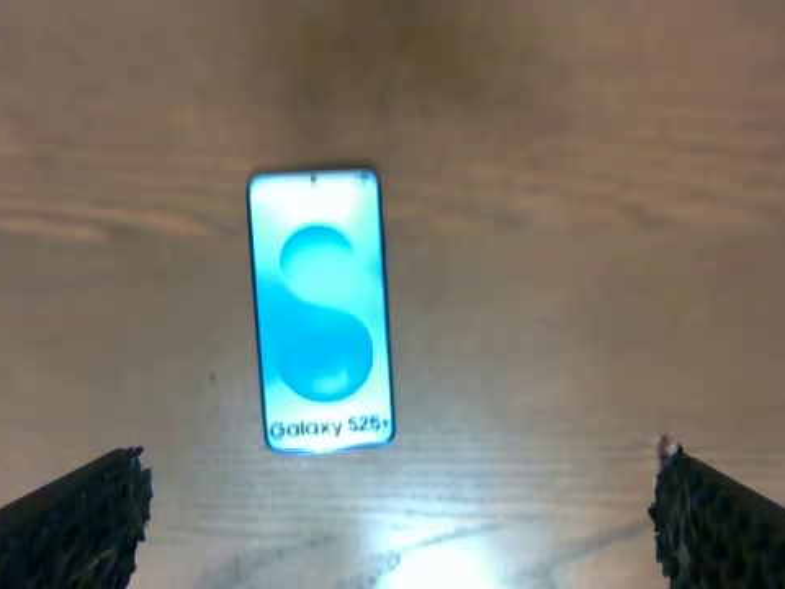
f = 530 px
the phone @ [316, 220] forward distance from tips along the tool axis:
216 millimetres
the phone side relative to gripper (left/right):
Left
